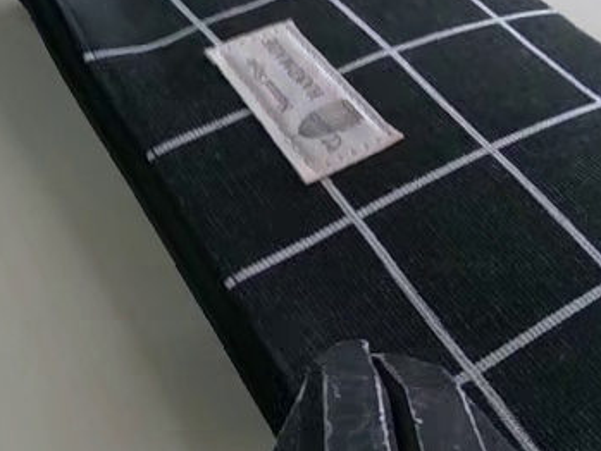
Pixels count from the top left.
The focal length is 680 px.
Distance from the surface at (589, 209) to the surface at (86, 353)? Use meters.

0.110 m

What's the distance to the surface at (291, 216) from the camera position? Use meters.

0.139 m

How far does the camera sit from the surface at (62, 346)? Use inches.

5.8 in

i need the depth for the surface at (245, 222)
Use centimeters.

13.8 cm

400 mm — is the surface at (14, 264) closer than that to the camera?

yes

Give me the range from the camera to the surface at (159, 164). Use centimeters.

14.9 cm

